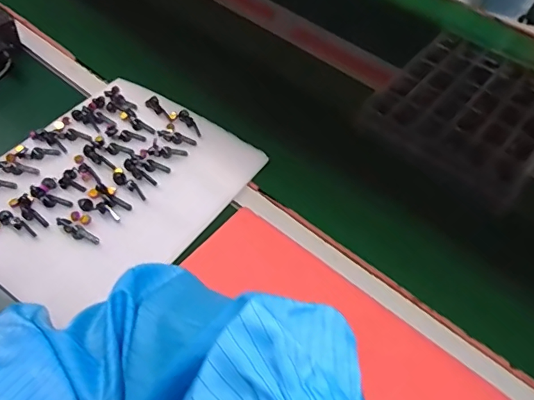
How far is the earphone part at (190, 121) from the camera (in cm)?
66.3
